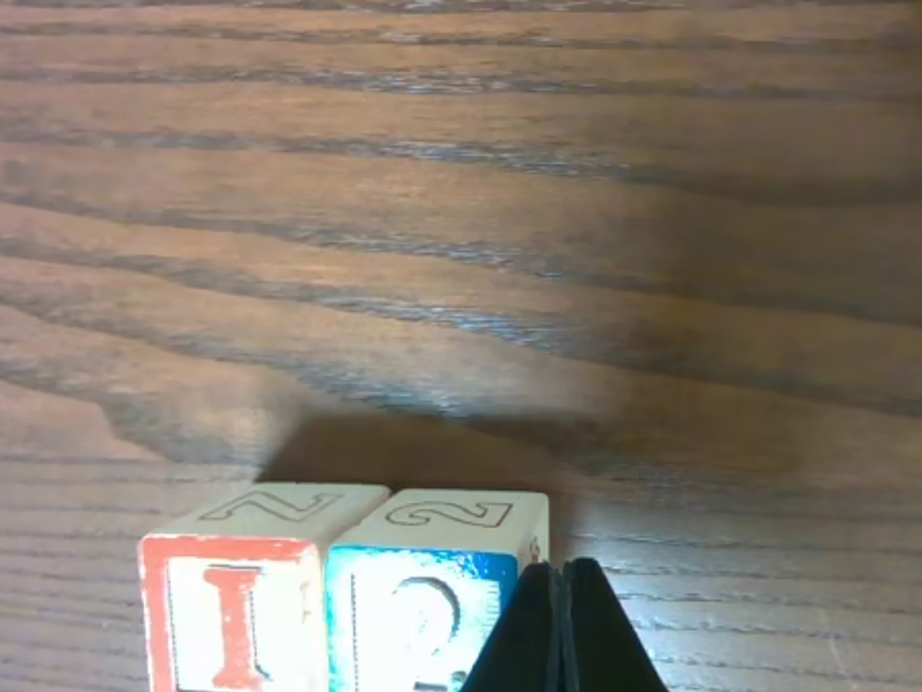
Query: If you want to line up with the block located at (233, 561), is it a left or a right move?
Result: left
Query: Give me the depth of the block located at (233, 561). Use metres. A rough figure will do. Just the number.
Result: 0.10
